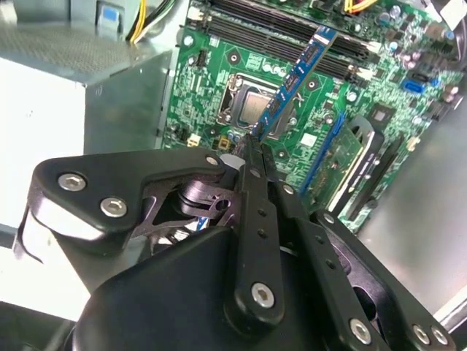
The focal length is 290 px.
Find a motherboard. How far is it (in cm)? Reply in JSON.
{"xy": [388, 80], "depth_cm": 25.5}
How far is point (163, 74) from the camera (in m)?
0.272
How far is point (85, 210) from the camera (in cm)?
6.8
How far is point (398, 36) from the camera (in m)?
0.235
